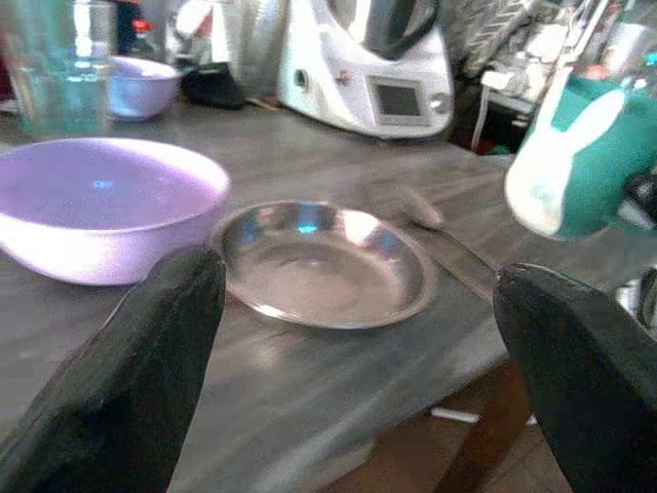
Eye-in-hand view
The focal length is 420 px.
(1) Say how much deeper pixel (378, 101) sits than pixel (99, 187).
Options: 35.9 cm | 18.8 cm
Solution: 35.9 cm
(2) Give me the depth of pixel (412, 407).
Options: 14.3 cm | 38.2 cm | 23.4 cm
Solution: 23.4 cm
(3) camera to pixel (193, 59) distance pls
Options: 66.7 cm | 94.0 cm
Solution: 66.7 cm
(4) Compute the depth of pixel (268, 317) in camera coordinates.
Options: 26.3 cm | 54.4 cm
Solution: 26.3 cm
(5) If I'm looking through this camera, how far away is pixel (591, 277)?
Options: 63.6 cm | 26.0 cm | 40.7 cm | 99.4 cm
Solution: 40.7 cm
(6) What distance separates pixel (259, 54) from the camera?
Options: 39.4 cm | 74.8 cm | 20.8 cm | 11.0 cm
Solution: 74.8 cm
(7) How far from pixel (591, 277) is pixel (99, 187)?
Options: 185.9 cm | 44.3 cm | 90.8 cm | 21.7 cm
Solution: 44.3 cm
